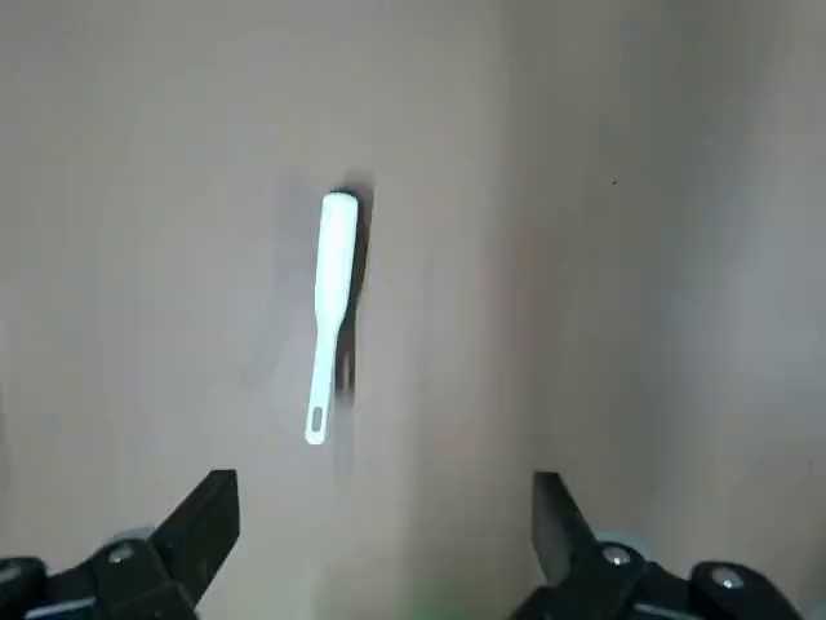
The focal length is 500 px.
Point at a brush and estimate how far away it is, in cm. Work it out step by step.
Position in the image: (329, 304)
Opposite edges: (320, 444), (341, 192)
Span in the image = sqrt((341 - 320)^2 + (444 - 192)^2) = 253 px
Physical span ≈ 27.9 cm
Distance from the camera = focal length * physical span / span in the image = 500 * 27.9 / 253 = 55.1 cm
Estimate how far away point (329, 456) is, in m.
0.65
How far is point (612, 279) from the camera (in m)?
0.60
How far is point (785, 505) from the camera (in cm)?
64.3
